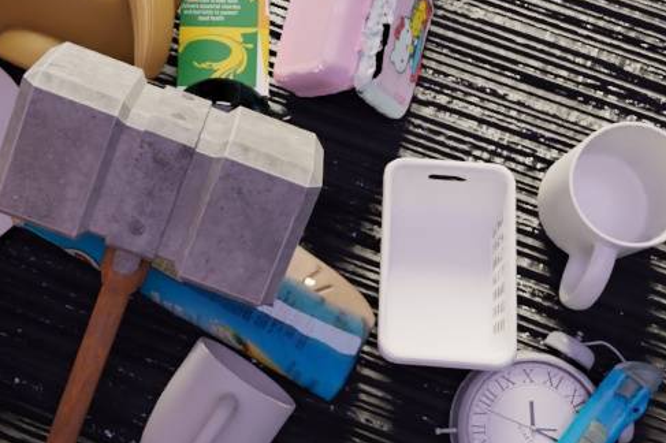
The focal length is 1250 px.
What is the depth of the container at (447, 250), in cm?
77.3
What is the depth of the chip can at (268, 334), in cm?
78.0
